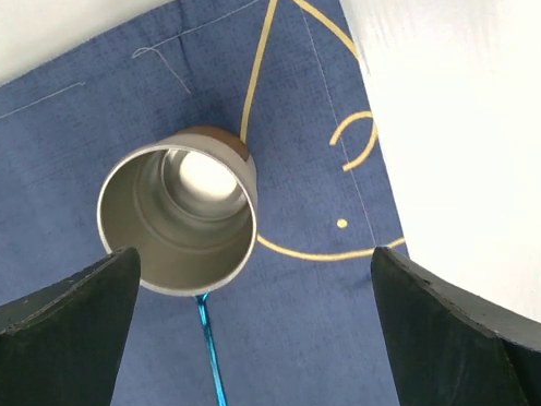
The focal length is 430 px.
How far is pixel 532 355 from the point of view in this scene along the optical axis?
0.209ft

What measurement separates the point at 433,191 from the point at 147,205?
0.590 feet

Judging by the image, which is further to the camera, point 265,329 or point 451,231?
point 265,329

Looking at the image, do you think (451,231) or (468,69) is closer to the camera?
(468,69)

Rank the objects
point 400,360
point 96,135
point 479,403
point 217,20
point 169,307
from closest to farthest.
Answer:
point 479,403 → point 400,360 → point 217,20 → point 96,135 → point 169,307

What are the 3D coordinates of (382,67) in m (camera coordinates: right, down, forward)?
(0.066, -0.081, 0.253)

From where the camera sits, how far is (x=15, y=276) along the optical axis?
0.310 m

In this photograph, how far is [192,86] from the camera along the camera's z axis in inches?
10.15

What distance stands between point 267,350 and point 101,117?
202 mm

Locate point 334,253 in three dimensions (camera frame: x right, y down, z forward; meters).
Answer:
(0.043, 0.034, 0.292)

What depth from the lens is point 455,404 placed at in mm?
88

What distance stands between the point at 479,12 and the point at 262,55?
126 millimetres

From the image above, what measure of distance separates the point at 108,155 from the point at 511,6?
10.12 inches

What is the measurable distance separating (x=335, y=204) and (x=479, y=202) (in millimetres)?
93

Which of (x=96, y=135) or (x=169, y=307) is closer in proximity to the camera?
(x=96, y=135)

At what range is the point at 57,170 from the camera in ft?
0.921

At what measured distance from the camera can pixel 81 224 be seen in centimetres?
29.3

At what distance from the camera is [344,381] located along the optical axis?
327 mm

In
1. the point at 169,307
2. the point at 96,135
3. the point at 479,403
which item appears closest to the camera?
the point at 479,403

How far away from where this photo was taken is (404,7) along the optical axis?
24.1cm

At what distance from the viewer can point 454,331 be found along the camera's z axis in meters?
0.088

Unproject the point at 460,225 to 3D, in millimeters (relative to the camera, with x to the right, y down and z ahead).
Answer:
(126, 15, 283)

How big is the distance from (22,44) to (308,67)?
0.574 ft
